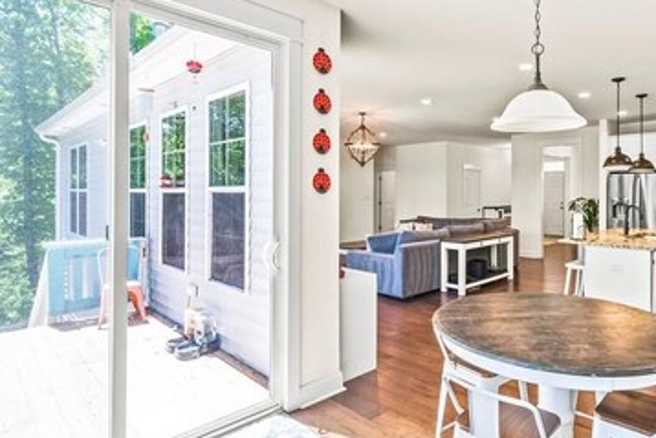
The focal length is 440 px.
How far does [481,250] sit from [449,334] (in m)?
5.13

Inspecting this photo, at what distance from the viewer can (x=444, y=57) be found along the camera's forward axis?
12.9 ft

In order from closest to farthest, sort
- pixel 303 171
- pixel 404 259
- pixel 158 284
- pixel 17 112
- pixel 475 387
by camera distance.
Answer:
pixel 475 387 < pixel 17 112 < pixel 303 171 < pixel 158 284 < pixel 404 259

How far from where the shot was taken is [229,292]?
3.48 meters

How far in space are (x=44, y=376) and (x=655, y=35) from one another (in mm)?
4484

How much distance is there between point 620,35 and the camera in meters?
3.02

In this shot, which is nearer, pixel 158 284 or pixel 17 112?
pixel 17 112

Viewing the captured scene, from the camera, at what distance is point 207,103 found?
3473 millimetres

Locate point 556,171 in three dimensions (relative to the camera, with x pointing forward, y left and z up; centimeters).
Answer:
(1096, -628, 130)

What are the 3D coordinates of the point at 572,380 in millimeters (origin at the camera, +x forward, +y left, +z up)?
(1389, -837, -552)

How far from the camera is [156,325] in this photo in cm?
351

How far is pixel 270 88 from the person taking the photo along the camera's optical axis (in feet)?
9.50

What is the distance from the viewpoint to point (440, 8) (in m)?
2.83

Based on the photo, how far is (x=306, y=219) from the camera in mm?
2946

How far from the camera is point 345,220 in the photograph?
36.0 feet

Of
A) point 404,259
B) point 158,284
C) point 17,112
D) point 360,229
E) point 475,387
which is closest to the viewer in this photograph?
point 475,387

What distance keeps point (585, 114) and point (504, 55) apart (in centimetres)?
352

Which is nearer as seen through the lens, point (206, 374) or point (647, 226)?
point (206, 374)

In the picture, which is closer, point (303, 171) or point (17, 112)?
point (17, 112)

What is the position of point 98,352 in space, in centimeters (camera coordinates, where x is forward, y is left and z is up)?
(258, 109, -66)

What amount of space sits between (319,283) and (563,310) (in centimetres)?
159

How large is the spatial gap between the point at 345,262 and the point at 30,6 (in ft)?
16.2

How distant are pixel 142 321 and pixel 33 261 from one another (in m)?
0.96
